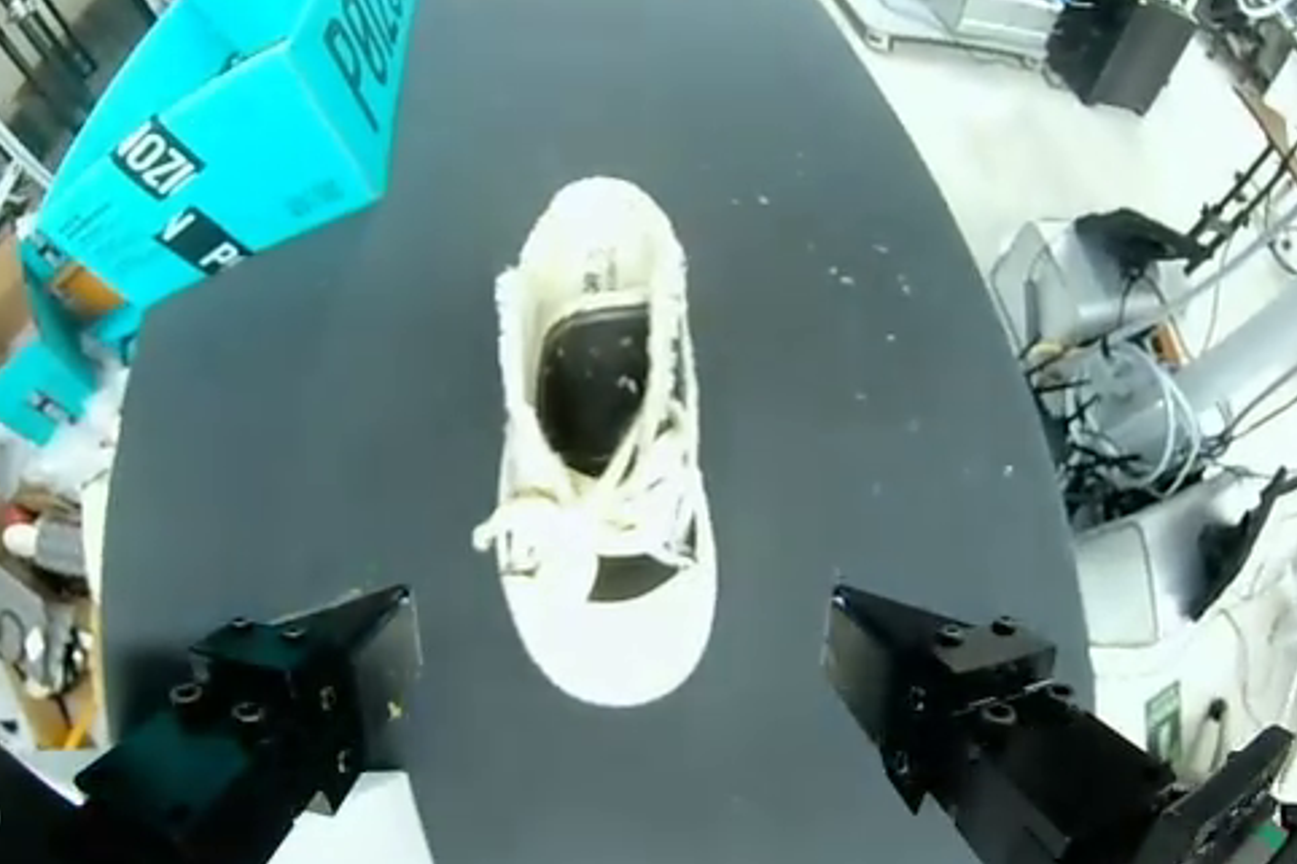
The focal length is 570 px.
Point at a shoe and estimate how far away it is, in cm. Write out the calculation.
Location: (598, 539)
Opposite edges: (503, 453), (698, 433)
Size in the image = √((698 − 503)² + (453 − 433)²) = 196 px
Actual size ≈ 7.6 cm
Depth = focal length × actual size ÷ size in the image = 570 × 7.6 ÷ 196 = 22.1 cm
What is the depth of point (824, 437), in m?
0.284
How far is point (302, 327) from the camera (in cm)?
35.4
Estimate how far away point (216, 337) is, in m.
0.365
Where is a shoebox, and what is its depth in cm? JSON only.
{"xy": [240, 130], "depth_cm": 28.0}
